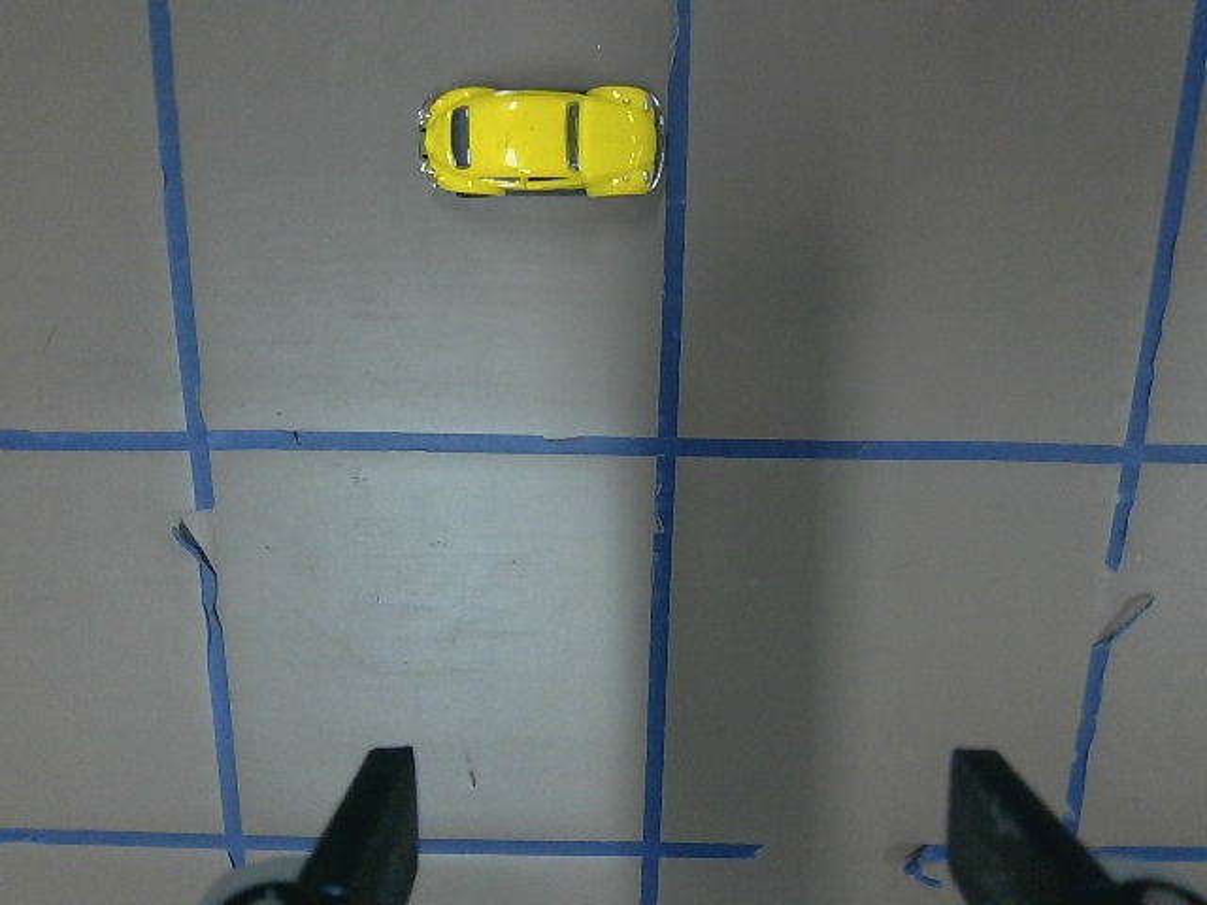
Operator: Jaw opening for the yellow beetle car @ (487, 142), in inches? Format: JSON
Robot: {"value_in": 1.7}
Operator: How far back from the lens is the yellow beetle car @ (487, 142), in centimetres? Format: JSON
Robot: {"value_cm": 38.6}
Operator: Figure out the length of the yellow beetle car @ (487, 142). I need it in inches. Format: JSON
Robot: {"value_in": 4.3}
